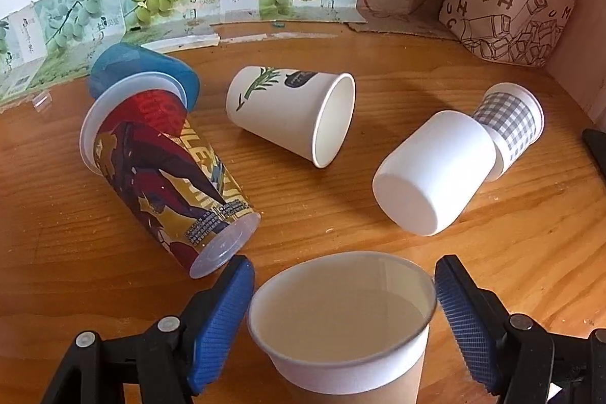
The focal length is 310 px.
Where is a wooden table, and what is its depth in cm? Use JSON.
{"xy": [545, 246], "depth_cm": 23.5}
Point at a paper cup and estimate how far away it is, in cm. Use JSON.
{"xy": [349, 353], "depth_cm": 7.8}
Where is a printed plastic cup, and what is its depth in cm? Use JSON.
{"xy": [163, 174], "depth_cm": 14.3}
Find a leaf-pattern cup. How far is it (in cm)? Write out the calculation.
Pixel: (290, 118)
Endpoints: (271, 142), (309, 71)
Size in pixels = sqrt((309 - 271)^2 + (142 - 71)^2) = 81 px
Actual size ≈ 5.7 cm
Depth = focal length * actual size / size in pixels = 310 * 5.7 / 81 = 21.8 cm
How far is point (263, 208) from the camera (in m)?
0.217
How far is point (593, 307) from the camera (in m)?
0.200
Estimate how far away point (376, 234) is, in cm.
21.9
